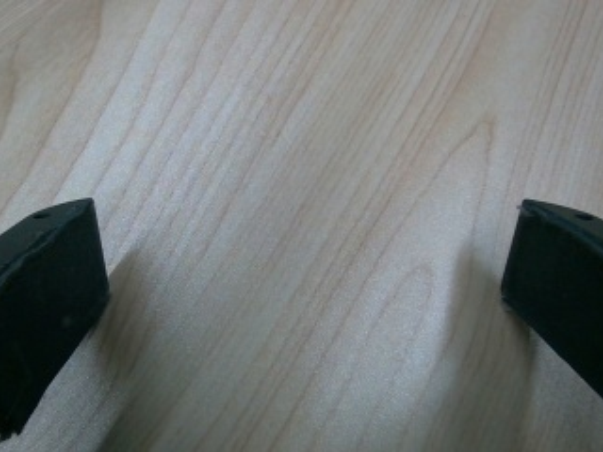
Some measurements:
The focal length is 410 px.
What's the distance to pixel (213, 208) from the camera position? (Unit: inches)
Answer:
In camera coordinates, pixel (213, 208) has a depth of 4.0 inches.
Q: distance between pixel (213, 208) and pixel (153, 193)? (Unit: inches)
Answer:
Measured in 3D, the distance from pixel (213, 208) to pixel (153, 193) is 0.6 inches.
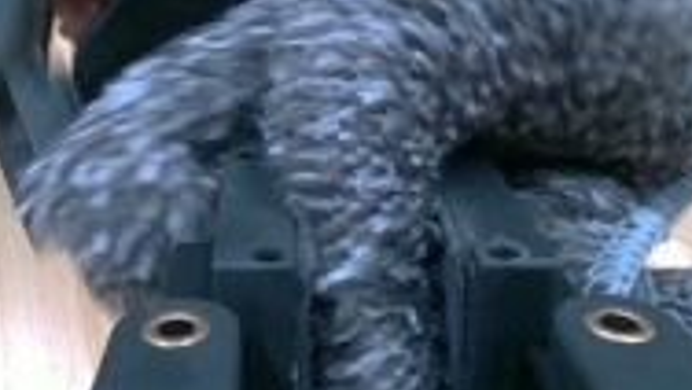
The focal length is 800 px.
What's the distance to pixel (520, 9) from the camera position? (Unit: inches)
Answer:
In camera coordinates, pixel (520, 9) has a depth of 3.3 inches.
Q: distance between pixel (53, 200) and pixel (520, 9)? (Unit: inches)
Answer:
Measured in 3D, the distance from pixel (53, 200) to pixel (520, 9) is 2.2 inches.
